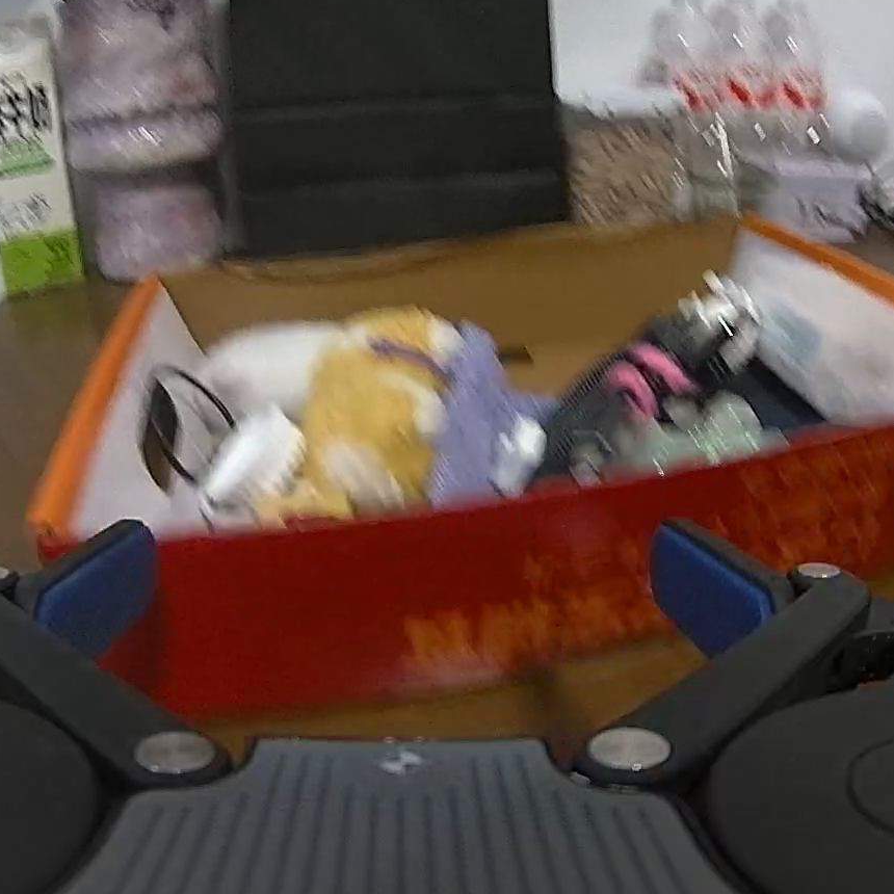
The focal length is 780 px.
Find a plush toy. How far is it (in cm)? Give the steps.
Pixel: (372, 419)
Opposite edges: (306, 400), (433, 451)
Apparent size = sqrt((433 - 306)**2 + (451 - 400)**2) = 137 px
True size ~ 5.0 cm
Depth = focal length * true size / apparent size = 780 * 5.0 / 137 = 28.5 cm
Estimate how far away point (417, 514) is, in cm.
17.2
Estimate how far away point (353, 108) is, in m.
0.575
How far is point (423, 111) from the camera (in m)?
0.578
